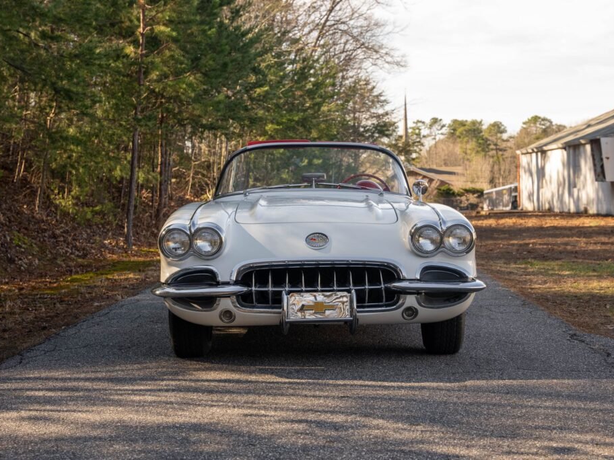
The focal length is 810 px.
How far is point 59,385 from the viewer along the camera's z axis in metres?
4.61

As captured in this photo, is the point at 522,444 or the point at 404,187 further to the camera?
the point at 404,187

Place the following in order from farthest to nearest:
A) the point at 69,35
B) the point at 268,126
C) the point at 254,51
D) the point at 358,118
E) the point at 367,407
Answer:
1. the point at 358,118
2. the point at 268,126
3. the point at 254,51
4. the point at 69,35
5. the point at 367,407

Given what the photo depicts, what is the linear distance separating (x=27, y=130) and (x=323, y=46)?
21.4 metres

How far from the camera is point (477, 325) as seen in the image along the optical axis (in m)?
6.62

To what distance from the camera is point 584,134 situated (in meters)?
32.9

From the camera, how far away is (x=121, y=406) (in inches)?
161

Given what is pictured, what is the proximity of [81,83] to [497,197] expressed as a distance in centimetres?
5131

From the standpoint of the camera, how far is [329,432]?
3583 millimetres

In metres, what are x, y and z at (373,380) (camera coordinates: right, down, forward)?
(0.39, 0.87, 4.62)

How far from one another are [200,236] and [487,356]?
205 centimetres

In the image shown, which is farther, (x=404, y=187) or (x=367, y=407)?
(x=404, y=187)

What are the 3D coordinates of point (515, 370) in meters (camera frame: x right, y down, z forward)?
(1.27, 0.86, 4.89)

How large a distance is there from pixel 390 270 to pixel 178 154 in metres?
28.7

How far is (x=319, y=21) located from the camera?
133 ft

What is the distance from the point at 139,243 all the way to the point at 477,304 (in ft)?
39.4

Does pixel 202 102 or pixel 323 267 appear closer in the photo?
pixel 323 267

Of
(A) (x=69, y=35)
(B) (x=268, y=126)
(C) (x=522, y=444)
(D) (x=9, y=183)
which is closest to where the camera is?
(C) (x=522, y=444)

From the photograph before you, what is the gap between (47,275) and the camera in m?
11.5

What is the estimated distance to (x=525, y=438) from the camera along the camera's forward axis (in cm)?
348

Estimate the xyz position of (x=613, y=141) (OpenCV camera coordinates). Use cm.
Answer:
(1065, -308, 2782)

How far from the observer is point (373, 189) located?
21.2 ft

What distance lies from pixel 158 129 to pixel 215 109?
5.44 feet
